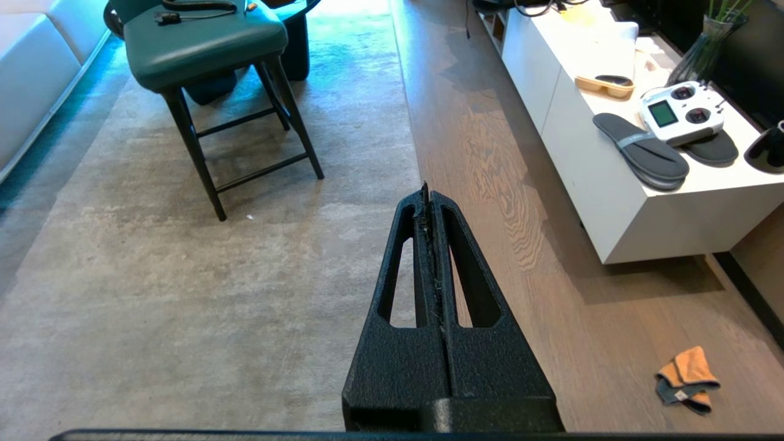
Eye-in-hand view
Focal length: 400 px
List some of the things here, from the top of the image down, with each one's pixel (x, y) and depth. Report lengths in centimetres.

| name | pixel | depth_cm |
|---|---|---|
| white sofa | [46, 46] | 178.5 |
| green bar stool | [163, 60] | 101.9 |
| glass vase | [698, 64] | 107.2 |
| black television | [750, 70] | 108.2 |
| white remote controller | [682, 113] | 98.8 |
| gray shoe insole | [719, 149] | 96.0 |
| gray shoe insole | [653, 157] | 94.1 |
| gray shoe insole | [654, 183] | 91.8 |
| white TV cabinet | [625, 220] | 101.2 |
| orange and gray cloth | [687, 380] | 100.1 |

